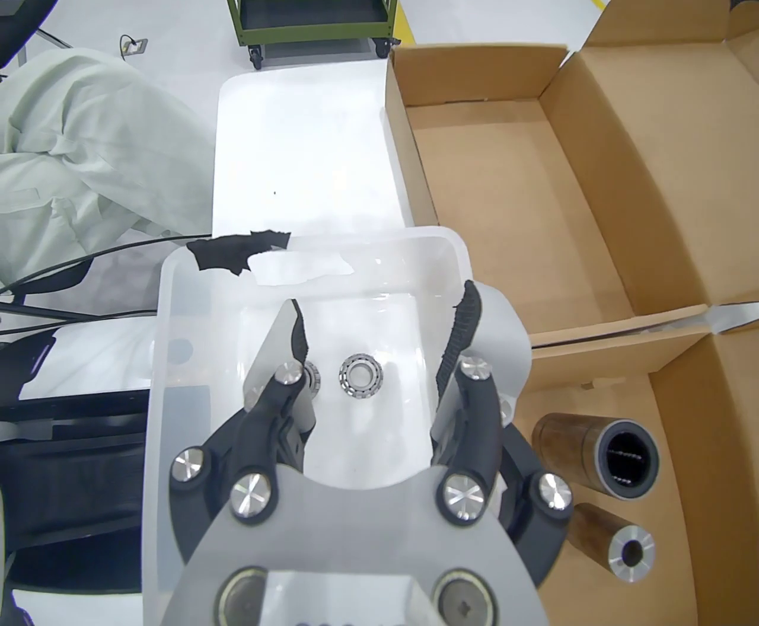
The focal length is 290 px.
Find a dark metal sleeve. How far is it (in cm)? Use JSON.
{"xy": [596, 453], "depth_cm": 17.1}
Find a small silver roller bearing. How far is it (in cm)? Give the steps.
Location: (360, 373)
Endpoints: (344, 360), (376, 392)
Apparent span = √((376 − 344)² + (392 − 360)²) = 45 px
Physical span ≈ 3.8 cm
Distance from the camera = focal length × physical span / apparent span = 290 × 3.8 / 45 = 24.5 cm
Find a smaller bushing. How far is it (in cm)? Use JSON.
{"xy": [614, 542], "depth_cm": 17.2}
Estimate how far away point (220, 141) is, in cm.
32.9
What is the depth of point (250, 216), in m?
0.300
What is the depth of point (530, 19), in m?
1.403
